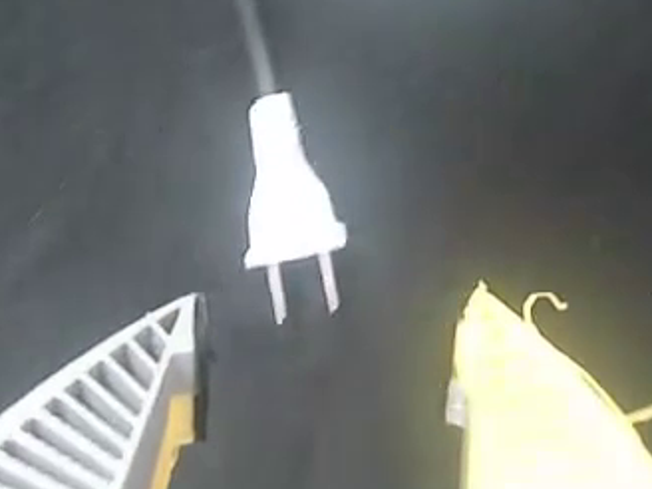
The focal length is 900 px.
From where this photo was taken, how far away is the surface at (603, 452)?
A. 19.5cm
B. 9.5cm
B
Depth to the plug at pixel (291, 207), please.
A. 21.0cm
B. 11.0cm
A
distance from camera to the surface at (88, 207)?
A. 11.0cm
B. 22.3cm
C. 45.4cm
B
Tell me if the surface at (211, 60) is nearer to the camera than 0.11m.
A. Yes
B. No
B
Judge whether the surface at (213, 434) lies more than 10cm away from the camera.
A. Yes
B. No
A
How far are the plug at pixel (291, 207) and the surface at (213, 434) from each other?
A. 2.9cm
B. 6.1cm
B
